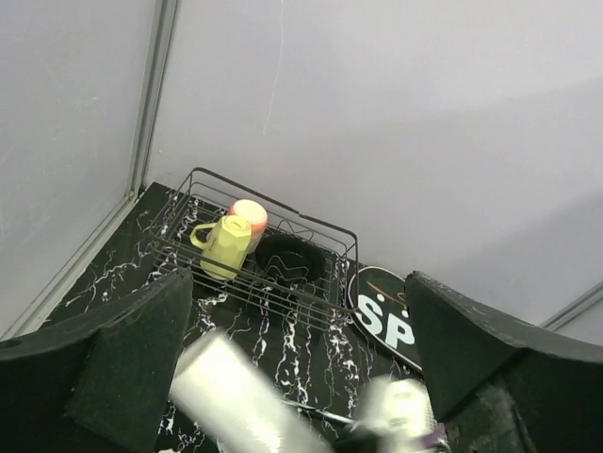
the point at column 371, row 377 distance from viewpoint = 29 inches
more remote of the point at column 513, row 168 and the point at column 16, row 56 = The point at column 513, row 168
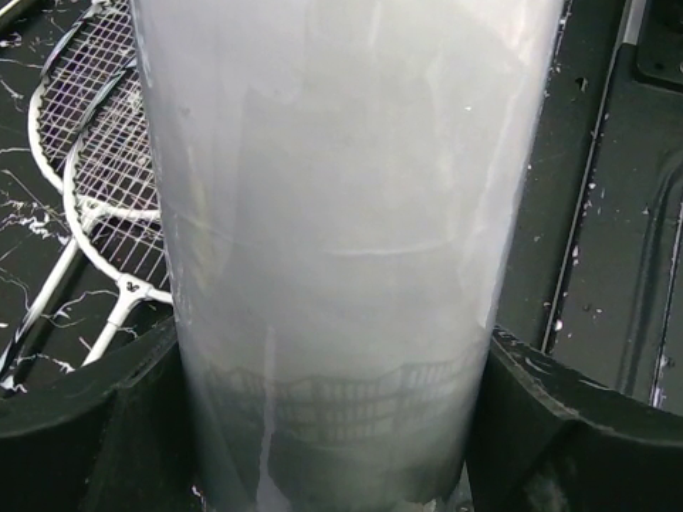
the point at column 95, row 446 distance from viewpoint = 3 inches
more remote of the point at column 645, row 254 and the point at column 83, row 14 = The point at column 83, row 14
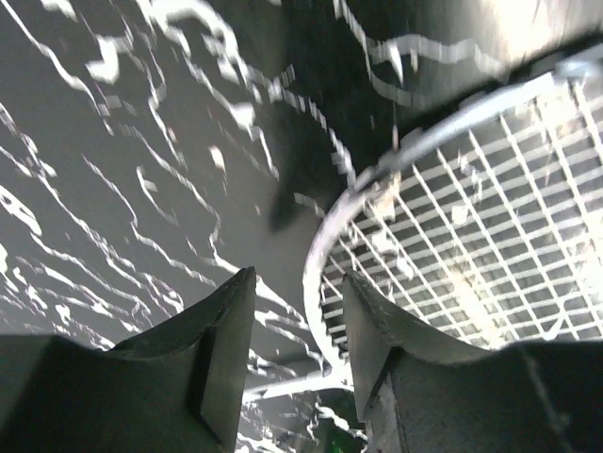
the point at column 554, row 264 distance from viewpoint = 5 inches
more remote of the point at column 170, row 126 and the point at column 462, row 73 = The point at column 170, row 126
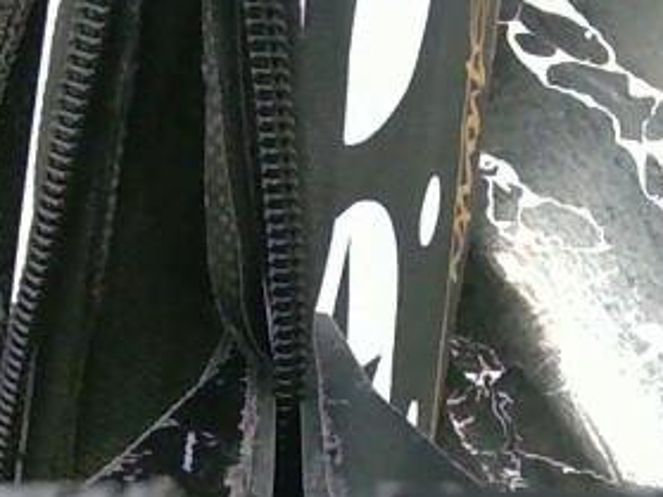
the point at column 336, row 445 distance from viewpoint = 4 inches
more remote of the point at column 165, row 98 and the point at column 576, row 117 = The point at column 576, row 117
